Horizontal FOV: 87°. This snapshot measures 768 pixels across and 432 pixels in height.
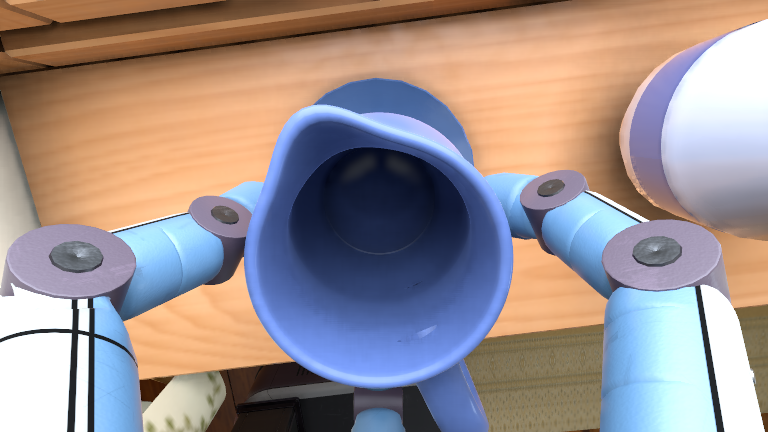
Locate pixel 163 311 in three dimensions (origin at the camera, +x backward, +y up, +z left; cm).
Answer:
(-30.8, -7.3, 16.9)

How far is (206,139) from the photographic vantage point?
0.930 feet

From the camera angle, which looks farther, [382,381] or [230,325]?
[230,325]

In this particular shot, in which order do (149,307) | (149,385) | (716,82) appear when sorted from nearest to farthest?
1. (149,307)
2. (716,82)
3. (149,385)

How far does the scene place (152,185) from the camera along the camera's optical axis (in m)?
0.289

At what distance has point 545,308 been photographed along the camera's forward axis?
1.017ft

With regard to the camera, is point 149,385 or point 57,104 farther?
point 149,385

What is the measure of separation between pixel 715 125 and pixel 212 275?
21.5 centimetres

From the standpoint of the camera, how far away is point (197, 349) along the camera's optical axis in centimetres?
31.5

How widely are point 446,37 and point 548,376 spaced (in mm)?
1148

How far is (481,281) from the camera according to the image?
10.3 centimetres

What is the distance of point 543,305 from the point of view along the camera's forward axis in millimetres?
310

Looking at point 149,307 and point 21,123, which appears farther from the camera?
point 21,123

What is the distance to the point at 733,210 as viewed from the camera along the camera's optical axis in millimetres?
190

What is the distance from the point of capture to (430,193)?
0.597 ft

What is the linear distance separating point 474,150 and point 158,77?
224 millimetres

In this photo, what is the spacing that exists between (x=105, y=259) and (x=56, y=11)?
22.4 centimetres

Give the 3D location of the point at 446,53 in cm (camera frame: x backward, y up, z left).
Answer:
(-27.3, 11.0, -4.2)

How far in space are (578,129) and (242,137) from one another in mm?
237

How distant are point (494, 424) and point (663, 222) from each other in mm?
1303

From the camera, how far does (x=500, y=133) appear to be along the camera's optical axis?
284 mm

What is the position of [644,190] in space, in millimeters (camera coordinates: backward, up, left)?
(-241, 15, -156)

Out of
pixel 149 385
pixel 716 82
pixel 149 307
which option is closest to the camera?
pixel 149 307
